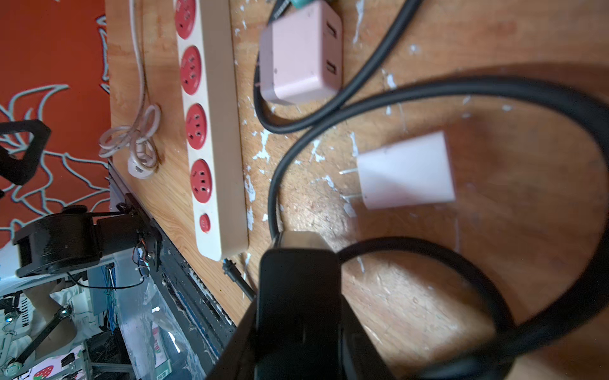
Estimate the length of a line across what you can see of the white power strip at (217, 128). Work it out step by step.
Actual size ≈ 4.7 cm
Edges: (186, 131), (238, 127)
Apparent size = sqrt((238 - 186)^2 + (131 - 127)^2) = 52 px
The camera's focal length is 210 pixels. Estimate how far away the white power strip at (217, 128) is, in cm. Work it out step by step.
Depth = focal length * actual size / apparent size = 210 * 4.7 / 52 = 19.0 cm
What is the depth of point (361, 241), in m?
0.128
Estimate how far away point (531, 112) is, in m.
0.080
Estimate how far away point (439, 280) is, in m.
0.104
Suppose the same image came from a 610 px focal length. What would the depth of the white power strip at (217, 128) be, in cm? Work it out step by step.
Depth = focal length * actual size / apparent size = 610 * 4.7 / 52 = 55.1 cm
